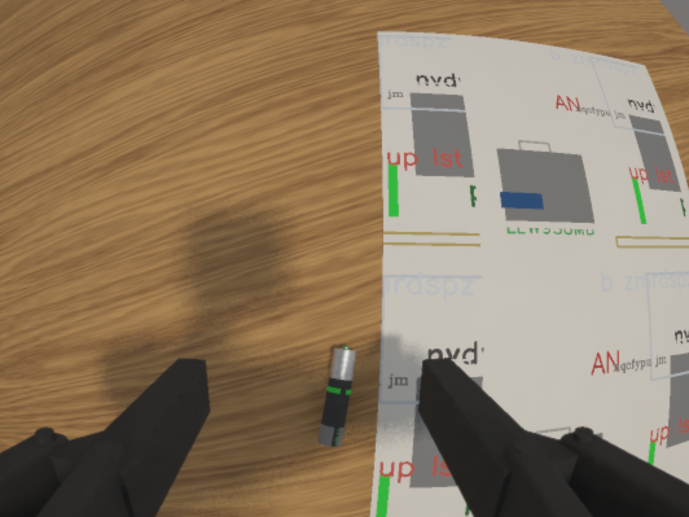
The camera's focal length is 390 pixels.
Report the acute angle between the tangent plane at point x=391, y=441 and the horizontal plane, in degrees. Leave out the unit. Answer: 0
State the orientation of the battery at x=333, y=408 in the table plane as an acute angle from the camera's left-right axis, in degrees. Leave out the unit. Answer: 82
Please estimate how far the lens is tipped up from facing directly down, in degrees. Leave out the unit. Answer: 14
